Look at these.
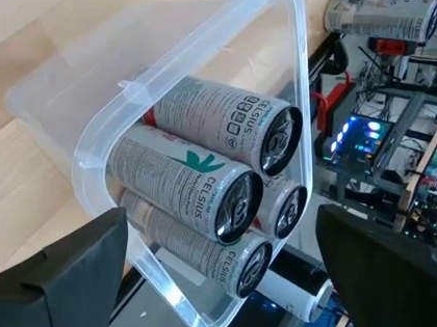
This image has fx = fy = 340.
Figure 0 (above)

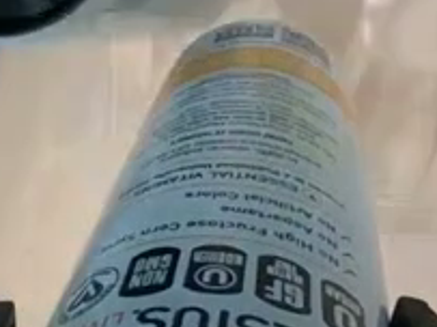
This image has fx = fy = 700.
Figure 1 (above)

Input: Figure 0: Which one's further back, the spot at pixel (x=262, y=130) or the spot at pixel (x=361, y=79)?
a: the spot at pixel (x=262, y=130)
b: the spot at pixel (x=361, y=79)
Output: b
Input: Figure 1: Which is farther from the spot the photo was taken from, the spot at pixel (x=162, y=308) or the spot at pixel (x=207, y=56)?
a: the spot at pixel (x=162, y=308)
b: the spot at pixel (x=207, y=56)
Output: b
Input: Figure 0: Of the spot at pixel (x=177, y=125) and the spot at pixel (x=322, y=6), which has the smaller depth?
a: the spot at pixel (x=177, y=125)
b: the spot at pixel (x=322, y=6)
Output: a
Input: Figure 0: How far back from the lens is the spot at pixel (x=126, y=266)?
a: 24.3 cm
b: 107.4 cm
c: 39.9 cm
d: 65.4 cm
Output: c
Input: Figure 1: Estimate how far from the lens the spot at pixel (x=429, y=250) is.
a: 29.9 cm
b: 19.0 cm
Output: a
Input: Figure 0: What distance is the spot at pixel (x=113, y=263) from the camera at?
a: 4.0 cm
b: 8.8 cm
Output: b
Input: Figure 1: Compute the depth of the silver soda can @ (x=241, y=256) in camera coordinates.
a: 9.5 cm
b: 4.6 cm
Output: a
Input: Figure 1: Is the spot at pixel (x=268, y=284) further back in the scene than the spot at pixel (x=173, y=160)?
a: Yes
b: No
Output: b
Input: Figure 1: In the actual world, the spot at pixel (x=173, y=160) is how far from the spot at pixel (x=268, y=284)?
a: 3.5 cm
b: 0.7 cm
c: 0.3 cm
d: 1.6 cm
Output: a
